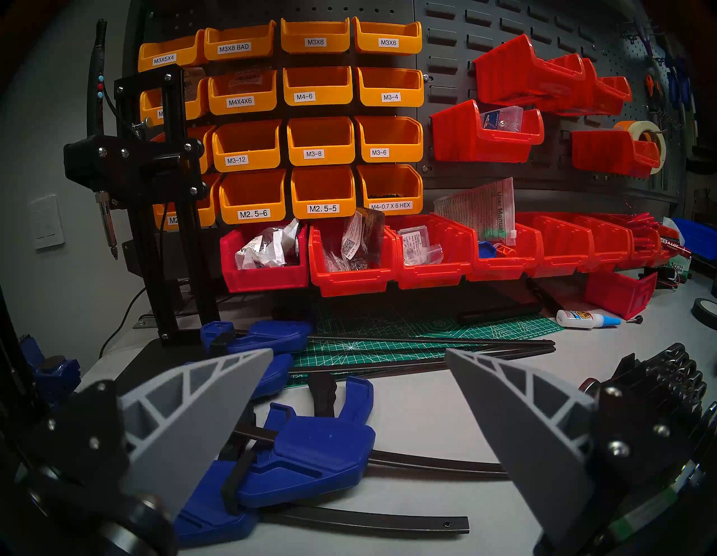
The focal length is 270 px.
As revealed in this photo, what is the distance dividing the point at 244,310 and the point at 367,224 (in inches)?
10.50

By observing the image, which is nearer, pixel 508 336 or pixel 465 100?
pixel 508 336

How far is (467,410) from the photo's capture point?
0.873ft

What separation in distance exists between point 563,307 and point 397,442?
1.276 ft

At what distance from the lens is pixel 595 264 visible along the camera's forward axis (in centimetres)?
37.5

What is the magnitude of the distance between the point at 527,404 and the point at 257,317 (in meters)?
0.430

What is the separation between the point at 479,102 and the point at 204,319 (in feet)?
1.863

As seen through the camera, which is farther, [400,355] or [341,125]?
[341,125]

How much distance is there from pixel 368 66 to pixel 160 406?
19.04 inches

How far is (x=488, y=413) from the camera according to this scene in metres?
0.081

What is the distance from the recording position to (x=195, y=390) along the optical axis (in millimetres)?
74

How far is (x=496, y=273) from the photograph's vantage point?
1.164ft

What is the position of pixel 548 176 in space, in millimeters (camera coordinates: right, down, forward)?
(390, -210, 507)

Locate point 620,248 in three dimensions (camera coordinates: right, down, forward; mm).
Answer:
(445, -52, 388)

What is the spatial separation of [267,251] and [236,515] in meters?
0.276

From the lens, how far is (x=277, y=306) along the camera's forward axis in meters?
0.439

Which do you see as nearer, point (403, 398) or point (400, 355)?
point (403, 398)

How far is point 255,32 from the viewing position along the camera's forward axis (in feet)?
1.011

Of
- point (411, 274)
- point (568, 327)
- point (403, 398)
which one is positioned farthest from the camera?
point (568, 327)

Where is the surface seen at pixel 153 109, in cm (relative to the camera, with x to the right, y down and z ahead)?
(-28.0, -23.3, 31.3)

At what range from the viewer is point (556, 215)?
49.6 cm

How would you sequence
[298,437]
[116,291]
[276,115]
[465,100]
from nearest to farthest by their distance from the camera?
[298,437] → [276,115] → [465,100] → [116,291]

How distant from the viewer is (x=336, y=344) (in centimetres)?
38.4
